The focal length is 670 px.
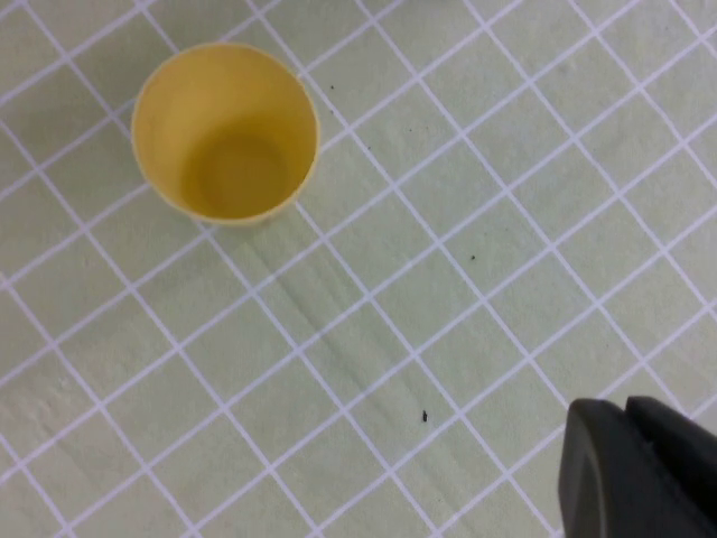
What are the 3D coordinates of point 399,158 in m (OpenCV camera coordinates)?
(0.025, -0.066, 0.371)

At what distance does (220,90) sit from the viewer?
314 millimetres

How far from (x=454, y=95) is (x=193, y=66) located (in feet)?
0.496

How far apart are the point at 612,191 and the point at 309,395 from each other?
7.86 inches

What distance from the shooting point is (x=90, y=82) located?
1.209ft

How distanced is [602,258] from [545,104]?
91mm

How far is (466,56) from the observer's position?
14.90 inches

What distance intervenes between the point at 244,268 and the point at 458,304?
4.60 inches

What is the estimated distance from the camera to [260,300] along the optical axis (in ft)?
1.184

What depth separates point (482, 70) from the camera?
0.378 meters

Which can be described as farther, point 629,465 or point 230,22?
point 230,22

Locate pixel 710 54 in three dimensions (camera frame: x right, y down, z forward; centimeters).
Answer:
(20.1, -12.7, 38.5)

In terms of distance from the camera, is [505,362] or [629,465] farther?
[505,362]

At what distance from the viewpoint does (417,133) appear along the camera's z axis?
0.373 meters

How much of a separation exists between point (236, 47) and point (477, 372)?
203mm

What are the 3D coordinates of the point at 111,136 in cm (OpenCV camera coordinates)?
(-13.1, -7.7, 36.6)

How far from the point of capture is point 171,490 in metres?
0.350

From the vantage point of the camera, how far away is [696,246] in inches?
14.74

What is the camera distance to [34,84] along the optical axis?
0.367 metres

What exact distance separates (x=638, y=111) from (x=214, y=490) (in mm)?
308
